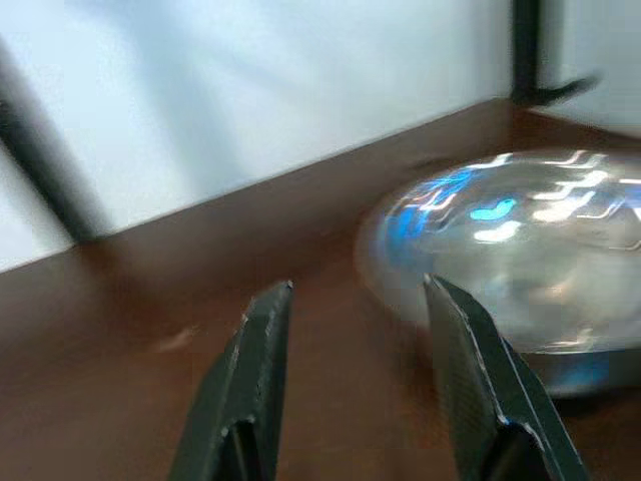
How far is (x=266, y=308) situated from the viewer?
0.293 feet

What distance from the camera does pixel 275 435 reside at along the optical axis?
0.078 metres

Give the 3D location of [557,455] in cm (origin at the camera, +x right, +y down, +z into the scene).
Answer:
(3.5, 3.3, 6.0)

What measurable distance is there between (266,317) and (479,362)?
1.69 inches

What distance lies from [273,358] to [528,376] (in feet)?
0.152

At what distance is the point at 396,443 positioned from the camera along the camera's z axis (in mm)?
218

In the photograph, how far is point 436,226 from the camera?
10.50 inches

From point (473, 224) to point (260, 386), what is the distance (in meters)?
0.226

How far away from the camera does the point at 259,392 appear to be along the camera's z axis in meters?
0.070

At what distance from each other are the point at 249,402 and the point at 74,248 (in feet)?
2.174

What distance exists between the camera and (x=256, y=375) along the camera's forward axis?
0.072 metres

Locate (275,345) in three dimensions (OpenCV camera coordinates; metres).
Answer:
(-0.010, 0.022, 0.081)

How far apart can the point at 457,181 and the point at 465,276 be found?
0.069m

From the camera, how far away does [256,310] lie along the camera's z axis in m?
0.089

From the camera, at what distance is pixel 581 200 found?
0.258 m

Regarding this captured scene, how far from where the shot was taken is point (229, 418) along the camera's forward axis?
0.064 metres

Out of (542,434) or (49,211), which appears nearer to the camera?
(542,434)

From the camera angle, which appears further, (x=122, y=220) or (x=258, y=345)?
(x=122, y=220)

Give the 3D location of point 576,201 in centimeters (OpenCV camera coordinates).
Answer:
(16.1, -2.3, 25.9)
